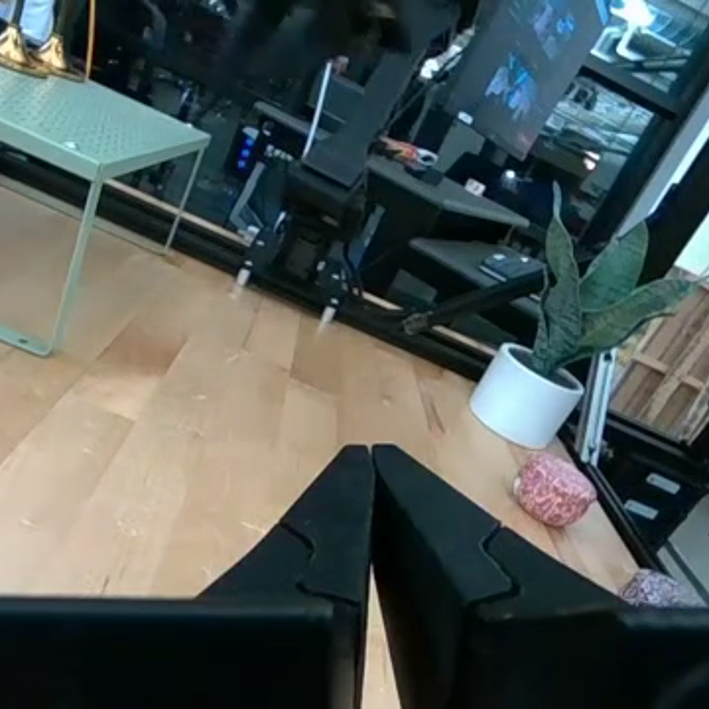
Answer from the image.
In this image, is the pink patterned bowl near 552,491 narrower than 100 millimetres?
Yes.
